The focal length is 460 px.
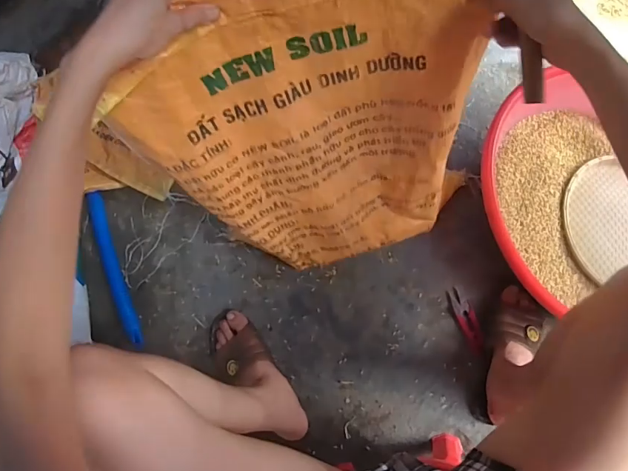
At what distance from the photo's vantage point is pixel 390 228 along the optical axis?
670 mm

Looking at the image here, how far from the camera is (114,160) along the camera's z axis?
84.0cm

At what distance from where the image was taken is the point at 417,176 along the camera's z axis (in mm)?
558

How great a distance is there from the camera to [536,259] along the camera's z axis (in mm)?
617

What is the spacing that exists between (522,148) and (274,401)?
0.540 metres

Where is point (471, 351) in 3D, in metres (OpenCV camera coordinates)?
(0.245, 0.186, 0.673)

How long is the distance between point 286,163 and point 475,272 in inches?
14.62

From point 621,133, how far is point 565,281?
0.423 meters

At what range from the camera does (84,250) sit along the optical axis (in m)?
0.834

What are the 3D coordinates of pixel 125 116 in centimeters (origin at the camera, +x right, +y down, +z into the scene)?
(-18.7, -11.4, 40.7)

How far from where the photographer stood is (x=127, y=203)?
0.828m

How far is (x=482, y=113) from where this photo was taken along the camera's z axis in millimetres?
794

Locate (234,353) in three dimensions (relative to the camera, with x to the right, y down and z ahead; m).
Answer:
(-0.126, 0.181, 0.682)

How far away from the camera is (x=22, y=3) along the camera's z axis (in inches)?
45.72

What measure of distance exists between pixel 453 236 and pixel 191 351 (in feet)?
1.564

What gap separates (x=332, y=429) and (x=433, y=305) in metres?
0.259

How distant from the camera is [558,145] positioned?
0.689 metres
